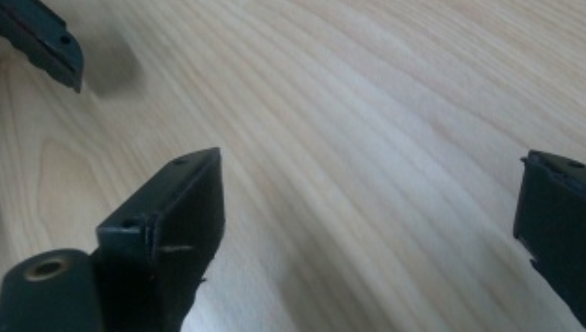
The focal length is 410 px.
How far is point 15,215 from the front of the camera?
6.05 inches

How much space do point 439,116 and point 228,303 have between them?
89mm

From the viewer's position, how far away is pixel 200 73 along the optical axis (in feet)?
0.547

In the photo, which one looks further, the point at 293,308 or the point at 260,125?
the point at 260,125

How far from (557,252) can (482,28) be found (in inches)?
3.89

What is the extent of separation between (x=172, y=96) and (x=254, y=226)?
6.8cm

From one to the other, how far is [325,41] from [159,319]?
122 millimetres

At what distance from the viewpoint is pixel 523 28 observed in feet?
0.462

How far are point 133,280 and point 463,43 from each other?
0.437ft

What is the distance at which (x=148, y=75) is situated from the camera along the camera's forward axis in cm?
17.3

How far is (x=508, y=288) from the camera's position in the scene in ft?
0.341

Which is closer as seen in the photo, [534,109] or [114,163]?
[534,109]

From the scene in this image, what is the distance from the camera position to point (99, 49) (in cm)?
18.7

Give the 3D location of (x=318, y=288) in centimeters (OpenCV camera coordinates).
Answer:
(0.7, 3.5, 11.7)

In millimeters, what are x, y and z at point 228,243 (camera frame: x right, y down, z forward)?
(-20, 24, 129)

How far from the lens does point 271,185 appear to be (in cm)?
13.6

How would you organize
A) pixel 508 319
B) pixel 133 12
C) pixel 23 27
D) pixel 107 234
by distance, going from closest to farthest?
pixel 107 234
pixel 508 319
pixel 23 27
pixel 133 12

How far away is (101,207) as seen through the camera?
14.7cm

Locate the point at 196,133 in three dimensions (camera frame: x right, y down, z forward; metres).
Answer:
(-0.035, -0.012, 0.153)

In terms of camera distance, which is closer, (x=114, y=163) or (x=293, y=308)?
(x=293, y=308)

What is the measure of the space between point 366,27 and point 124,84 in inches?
4.03

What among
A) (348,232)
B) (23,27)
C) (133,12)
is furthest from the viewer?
(133,12)

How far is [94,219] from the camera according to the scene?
14.5cm
